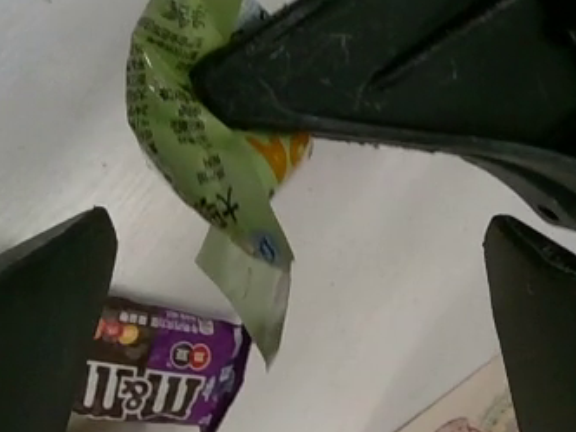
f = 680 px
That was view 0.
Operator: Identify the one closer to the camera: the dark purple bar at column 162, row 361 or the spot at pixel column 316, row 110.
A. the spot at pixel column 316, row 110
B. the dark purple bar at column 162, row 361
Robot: A
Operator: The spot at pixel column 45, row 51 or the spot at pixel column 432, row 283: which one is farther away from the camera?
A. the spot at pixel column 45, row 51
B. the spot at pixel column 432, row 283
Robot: B
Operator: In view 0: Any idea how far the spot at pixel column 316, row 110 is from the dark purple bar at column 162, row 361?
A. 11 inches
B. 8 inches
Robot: B
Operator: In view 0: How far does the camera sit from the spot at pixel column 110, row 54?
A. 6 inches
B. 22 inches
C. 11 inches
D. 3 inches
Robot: C
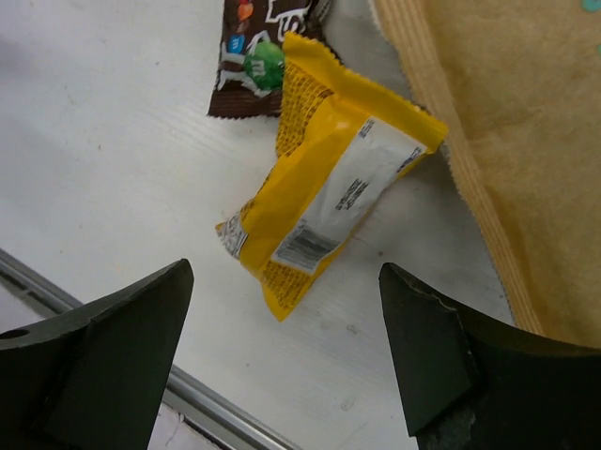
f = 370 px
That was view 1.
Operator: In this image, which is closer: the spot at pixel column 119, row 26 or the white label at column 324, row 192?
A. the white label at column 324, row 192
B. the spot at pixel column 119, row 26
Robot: A
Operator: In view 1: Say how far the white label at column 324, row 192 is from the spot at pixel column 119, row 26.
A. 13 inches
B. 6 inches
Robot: B
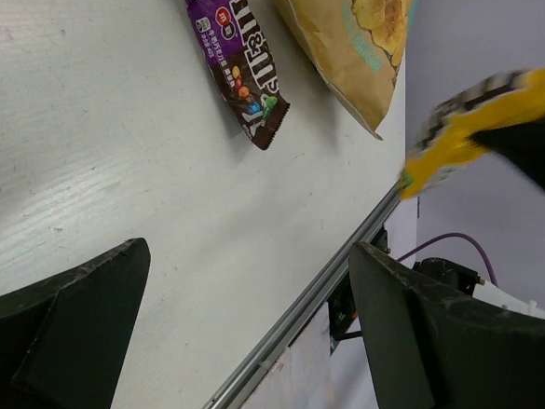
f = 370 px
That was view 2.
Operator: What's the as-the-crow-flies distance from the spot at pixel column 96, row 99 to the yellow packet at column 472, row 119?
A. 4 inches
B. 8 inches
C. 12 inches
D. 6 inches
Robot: B
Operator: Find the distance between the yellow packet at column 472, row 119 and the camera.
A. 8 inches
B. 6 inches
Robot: A
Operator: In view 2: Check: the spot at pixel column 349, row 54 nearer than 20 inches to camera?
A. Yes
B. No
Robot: A
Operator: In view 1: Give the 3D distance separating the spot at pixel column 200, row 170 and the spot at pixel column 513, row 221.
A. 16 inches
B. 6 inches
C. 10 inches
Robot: B
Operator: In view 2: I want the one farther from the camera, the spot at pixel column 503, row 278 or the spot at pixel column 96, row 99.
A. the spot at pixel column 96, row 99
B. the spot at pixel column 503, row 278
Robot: B
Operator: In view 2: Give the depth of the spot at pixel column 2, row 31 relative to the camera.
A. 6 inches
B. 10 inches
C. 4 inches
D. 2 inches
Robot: A
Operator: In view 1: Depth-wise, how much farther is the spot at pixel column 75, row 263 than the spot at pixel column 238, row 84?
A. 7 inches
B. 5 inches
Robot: B
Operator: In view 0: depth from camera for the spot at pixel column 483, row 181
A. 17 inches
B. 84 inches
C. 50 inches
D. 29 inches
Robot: A
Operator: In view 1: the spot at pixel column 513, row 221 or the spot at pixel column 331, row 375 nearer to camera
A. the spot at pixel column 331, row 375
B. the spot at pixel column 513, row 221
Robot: B
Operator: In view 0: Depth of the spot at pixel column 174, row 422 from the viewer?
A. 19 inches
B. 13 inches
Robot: B
